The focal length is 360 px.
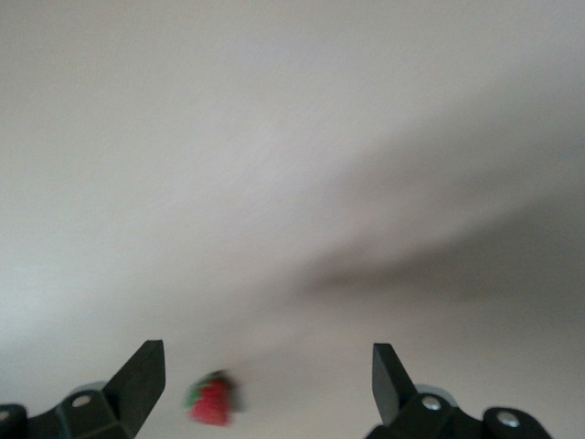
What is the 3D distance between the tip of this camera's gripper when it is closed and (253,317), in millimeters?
84

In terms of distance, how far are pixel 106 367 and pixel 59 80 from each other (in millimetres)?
219

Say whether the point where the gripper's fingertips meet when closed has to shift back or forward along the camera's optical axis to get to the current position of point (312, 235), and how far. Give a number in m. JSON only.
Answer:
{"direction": "forward", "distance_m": 0.061}

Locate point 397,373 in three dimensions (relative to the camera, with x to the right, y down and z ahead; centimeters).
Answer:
(3.5, 5.3, 12.1)

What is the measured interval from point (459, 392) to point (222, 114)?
23.2 cm

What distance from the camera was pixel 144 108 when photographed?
231 mm

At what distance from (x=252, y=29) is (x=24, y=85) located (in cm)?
17.1

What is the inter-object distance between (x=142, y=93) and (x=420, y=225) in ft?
0.64

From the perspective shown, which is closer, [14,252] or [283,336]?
[283,336]

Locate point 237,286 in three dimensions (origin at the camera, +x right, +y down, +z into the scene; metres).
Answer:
(-0.040, 0.045, 0.243)

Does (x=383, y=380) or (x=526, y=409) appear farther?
(x=526, y=409)

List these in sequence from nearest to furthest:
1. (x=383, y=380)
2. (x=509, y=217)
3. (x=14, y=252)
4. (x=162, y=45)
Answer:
1. (x=383, y=380)
2. (x=509, y=217)
3. (x=162, y=45)
4. (x=14, y=252)

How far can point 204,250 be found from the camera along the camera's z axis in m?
0.24

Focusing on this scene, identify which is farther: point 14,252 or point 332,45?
point 14,252

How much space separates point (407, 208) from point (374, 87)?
7.2cm

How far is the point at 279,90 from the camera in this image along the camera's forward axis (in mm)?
210

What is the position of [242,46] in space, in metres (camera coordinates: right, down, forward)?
(-0.031, -0.104, 0.210)

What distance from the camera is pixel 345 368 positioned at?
23.8cm

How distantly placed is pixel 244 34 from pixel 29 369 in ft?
1.06

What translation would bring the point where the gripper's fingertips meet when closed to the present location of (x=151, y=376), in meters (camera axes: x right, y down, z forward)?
(-0.045, 0.000, -0.028)

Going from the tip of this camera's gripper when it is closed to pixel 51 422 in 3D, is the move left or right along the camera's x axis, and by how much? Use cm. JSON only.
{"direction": "left", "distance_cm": 5.8}

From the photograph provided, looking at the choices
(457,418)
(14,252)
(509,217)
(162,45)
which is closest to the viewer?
(457,418)

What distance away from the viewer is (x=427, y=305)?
21.8cm

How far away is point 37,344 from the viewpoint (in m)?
0.29

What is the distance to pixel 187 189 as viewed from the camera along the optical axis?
23.6 cm

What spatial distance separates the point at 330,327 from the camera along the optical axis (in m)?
0.23

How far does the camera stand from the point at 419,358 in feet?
0.74
